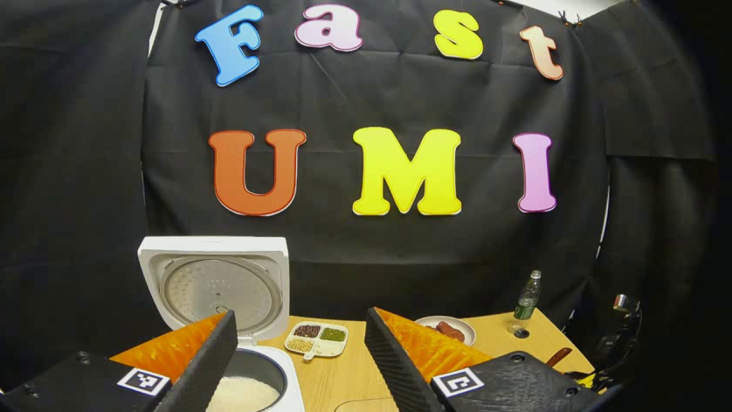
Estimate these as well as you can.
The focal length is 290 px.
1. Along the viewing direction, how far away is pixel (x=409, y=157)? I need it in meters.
0.825 m
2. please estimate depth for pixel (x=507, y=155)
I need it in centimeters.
80.9 cm
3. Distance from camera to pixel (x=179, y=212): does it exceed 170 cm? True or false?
false
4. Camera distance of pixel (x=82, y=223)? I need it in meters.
0.475 m
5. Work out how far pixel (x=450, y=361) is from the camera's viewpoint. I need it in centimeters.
9.1 cm
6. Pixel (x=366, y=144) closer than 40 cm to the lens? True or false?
false
